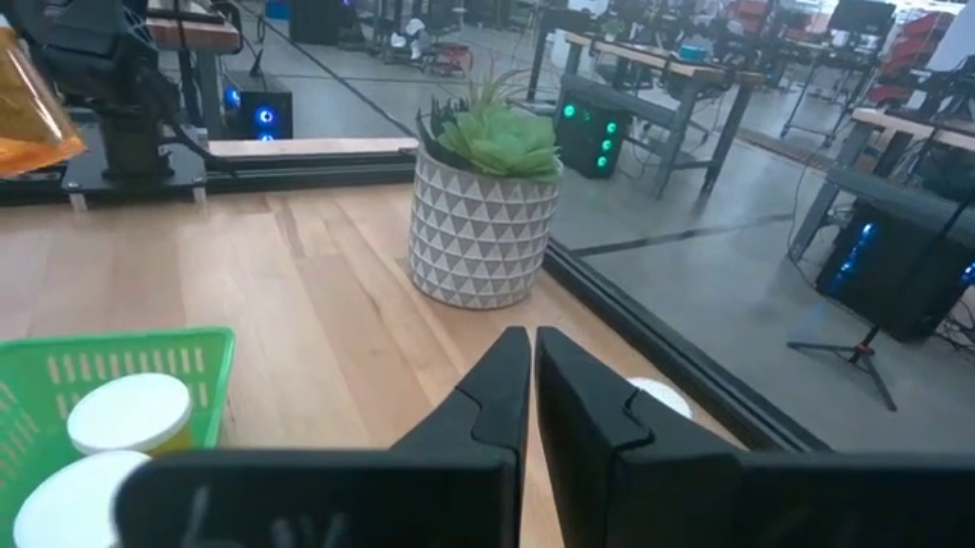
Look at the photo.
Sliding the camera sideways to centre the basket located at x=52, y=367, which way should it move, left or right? left
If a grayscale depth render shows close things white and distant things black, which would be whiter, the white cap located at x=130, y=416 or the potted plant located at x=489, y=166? the white cap
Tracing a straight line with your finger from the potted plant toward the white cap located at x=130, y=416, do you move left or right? left
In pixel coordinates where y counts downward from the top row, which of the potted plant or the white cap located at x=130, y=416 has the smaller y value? the potted plant
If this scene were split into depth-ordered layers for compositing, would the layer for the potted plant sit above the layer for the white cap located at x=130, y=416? no
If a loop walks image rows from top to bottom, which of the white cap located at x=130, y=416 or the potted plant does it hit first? the potted plant
